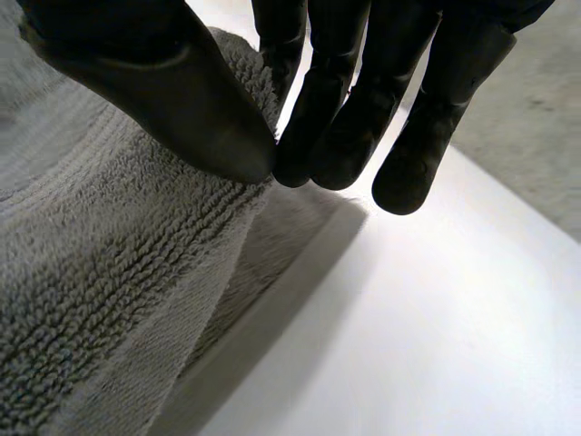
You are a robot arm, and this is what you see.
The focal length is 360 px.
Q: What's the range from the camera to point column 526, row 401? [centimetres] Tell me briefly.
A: About 22.3 centimetres from the camera.
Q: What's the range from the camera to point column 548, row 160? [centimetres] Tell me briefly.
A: About 48.9 centimetres from the camera.
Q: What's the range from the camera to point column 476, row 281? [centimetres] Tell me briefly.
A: About 29.5 centimetres from the camera.
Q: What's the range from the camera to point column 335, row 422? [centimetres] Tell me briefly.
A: About 15.5 centimetres from the camera.
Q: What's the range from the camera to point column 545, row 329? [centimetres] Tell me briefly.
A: About 29.5 centimetres from the camera.
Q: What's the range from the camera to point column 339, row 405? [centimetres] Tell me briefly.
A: About 16.1 centimetres from the camera.
